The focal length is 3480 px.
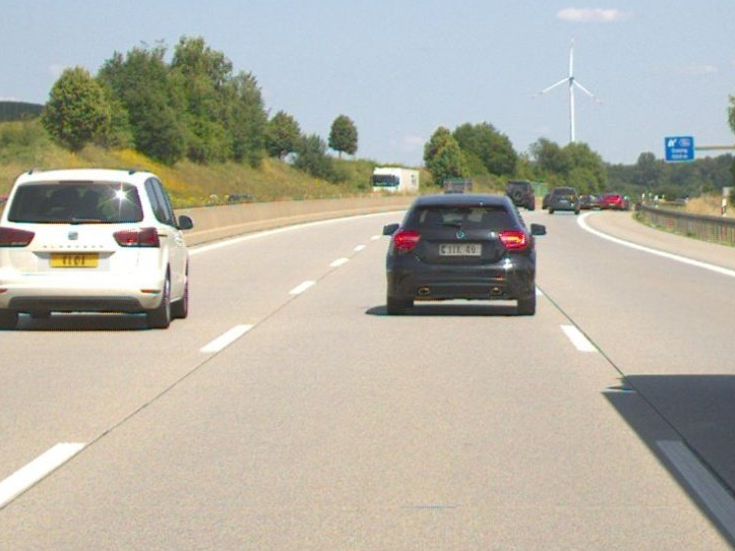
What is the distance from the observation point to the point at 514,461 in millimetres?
19029

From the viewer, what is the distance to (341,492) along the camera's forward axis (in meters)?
17.0

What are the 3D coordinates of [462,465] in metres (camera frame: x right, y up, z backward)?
(0.51, -1.01, -18.59)

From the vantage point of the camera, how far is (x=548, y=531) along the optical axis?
50.1 ft

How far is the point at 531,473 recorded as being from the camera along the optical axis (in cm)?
1831

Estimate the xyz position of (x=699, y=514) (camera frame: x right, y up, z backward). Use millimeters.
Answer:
(1525, -1094, -15978)

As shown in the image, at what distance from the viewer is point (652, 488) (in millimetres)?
17380

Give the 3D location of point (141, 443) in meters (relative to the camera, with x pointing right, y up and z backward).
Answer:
(-1.30, -0.96, -20.14)

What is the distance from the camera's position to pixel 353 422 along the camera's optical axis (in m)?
22.0

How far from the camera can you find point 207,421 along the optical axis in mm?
22028

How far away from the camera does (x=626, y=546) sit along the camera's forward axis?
1463cm

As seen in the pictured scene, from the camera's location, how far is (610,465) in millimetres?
18675

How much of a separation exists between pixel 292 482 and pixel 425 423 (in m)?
4.31

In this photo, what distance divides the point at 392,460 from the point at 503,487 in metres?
1.77
